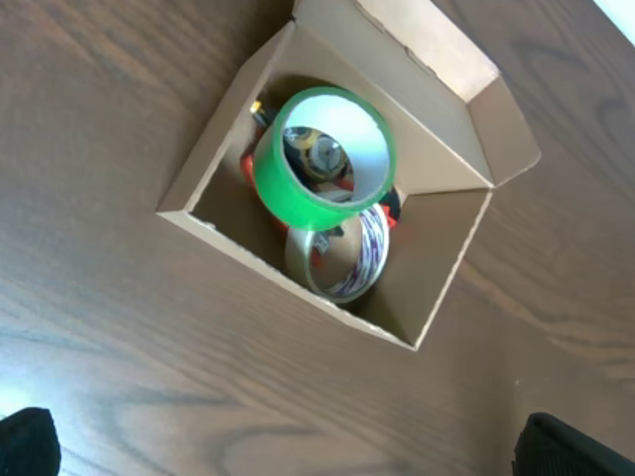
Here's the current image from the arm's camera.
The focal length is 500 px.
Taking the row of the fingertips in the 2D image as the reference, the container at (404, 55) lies above it.
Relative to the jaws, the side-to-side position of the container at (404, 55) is 10.3 cm right.
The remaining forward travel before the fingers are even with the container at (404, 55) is 38.9 cm.
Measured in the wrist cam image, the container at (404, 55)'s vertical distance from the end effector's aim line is 4.4 cm up.
